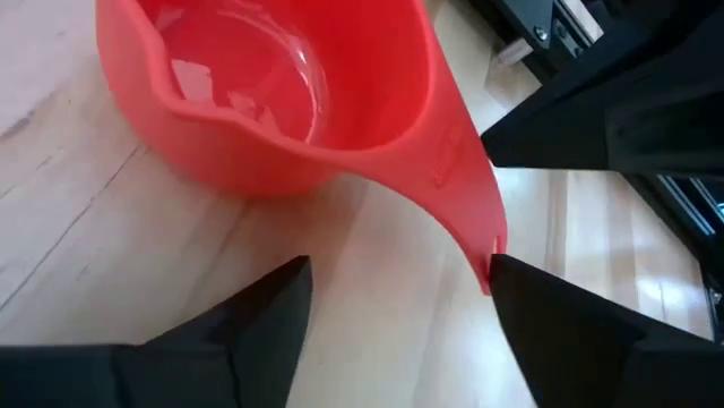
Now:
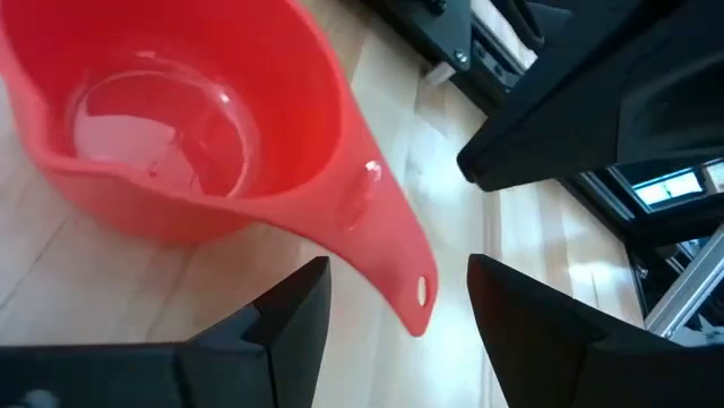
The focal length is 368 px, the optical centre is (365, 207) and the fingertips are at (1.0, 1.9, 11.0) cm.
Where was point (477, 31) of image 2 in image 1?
[558, 9]
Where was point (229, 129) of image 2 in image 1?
[296, 84]
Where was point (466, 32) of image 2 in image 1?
[547, 8]
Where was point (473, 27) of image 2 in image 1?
[554, 5]
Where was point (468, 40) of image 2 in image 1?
[549, 17]
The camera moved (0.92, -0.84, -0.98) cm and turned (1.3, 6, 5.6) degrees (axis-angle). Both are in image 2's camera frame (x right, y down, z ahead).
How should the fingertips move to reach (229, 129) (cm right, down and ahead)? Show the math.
Match in image 1: (296, 84)
Lens distortion: small
With the camera's turn undone = (296, 84) rotated by (-1.3, -6, -5.6) degrees = (244, 99)
Disparity in y = 99 - 129 = -30 px
Pixels from centre = 99 - 207 = -108 px
Depth = (focal length * move down - pixels from centre * move ahead) / disparity = (368 * (-0.84) - (-108) * (-0.98)) / (-30) = (-309.12 - 105.84) / (-30) = -414.96 / (-30) = 13.8 cm
Right of the camera = (x - centre x) * depth / focal length = (229 - 365) * 13.8 / 368 = -5.1 cm
Down from the camera = (y - centre y) * depth / focal length = (129 - 207) * 13.8 / 368 = -2.9 cm
From the fingertips = (right, down, depth) - fingertips = (-5.1, -2.9, 13.8) - (1.0, 1.9, 11.0) = (-6.1, -4.8, 2.8) cm
Is that point where the fingertips would close? no
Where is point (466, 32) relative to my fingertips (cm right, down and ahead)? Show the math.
Match in image 1: (547, 8)
Lens distortion: small
With the camera's turn undone = (547, 8) rotated by (-1.3, -6, -5.6) degrees = (481, 13)
Disparity in y = 13 - 32 = -19 px
Pixels from centre = 13 - 207 = -194 px
Depth = (focal length * move down - pixels from centre * move ahead) / disparity = (368 * (-0.84) - (-194) * (-0.98)) / (-19) = (-309.12 - 190.12) / (-19) = -499.24 / (-19) = 26.3 cm
Right of the camera = (x - centre x) * depth / focal length = (466 - 365) * 26.3 / 368 = 7.2 cm
Down from the camera = (y - centre y) * depth / focal length = (32 - 207) * 26.3 / 368 = -12.5 cm
From the fingertips = (right, down, depth) - fingertips = (7.2, -12.5, 26.3) - (1.0, 1.9, 11.0) = (6.2, -14.4, 15.3) cm
Is that point where the fingertips would close? no
